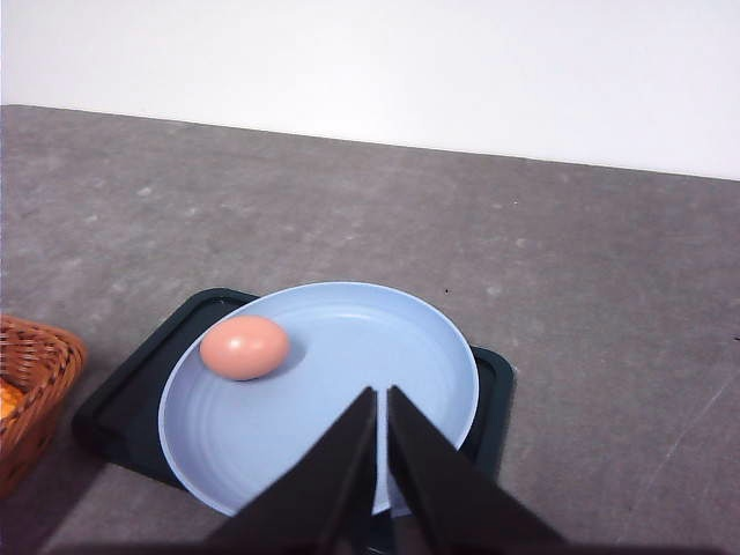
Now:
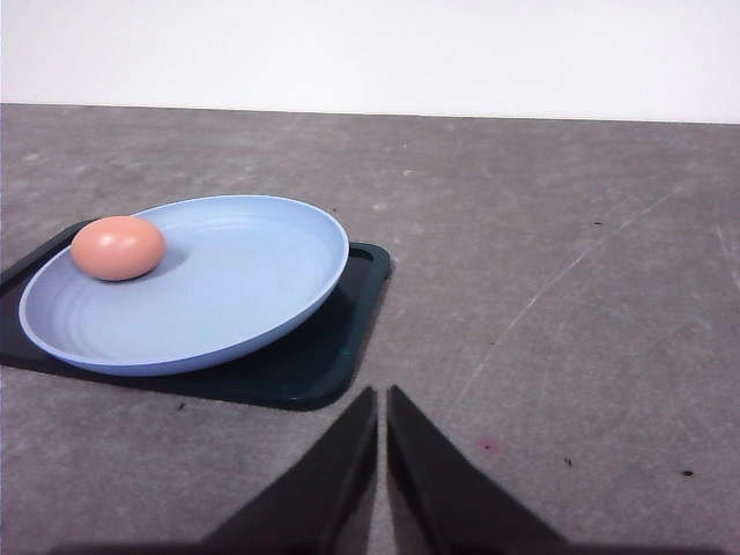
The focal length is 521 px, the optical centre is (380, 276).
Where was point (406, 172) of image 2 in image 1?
[519, 242]
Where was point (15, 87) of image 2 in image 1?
[124, 99]
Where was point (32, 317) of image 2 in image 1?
[170, 431]
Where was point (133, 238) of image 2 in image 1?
[260, 342]
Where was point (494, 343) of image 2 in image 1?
[632, 509]
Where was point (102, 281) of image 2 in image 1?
[228, 379]
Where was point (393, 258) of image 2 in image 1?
[514, 369]
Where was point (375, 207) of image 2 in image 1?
[489, 291]
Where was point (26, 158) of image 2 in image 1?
[139, 193]
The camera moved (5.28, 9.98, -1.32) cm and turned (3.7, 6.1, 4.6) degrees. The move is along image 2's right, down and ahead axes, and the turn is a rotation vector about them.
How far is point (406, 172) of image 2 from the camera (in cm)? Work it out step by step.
Same point in image 1: (519, 242)
Lens distortion: small
Corrected for the turn = (519, 242) rotated by (-3.7, -6.1, -4.6) degrees = (459, 267)
Shift in y = 267 - 172 = 95 px
Pixels from centre = 267 - 276 = -9 px
Depth = (focal length · move down - pixels from centre · move ahead) / shift = (521 · 9.98 - (-9) · (-1.32)) / 95 = (5199.58 - 11.88) / 95 = 5187.7 / 95 = 54.6 cm
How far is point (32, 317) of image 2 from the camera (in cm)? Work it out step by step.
Same point in image 1: (170, 431)
Lens distortion: small
Corrected for the turn = (170, 431) rotated by (-3.7, -6.1, -4.6) degrees = (112, 497)
Shift in y = 497 - 317 = 180 px
Pixels from centre = 497 - 276 = 221 px
Depth = (focal length · move down - pixels from centre · move ahead) / shift = (521 · 9.98 - 221 · (-1.32)) / 180 = (5199.58 - (-291.72)) / 180 = 5491.3 / 180 = 30.5 cm
